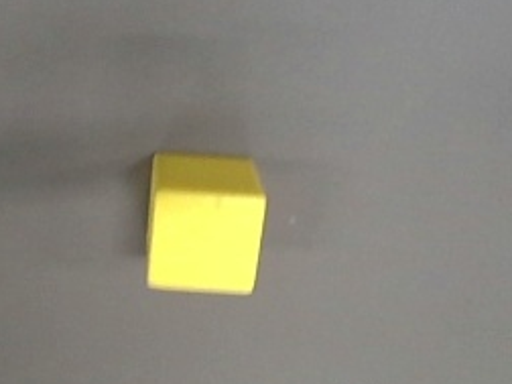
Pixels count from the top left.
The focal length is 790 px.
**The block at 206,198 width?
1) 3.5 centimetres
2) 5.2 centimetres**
2)

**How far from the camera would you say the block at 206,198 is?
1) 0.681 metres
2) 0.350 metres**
2)

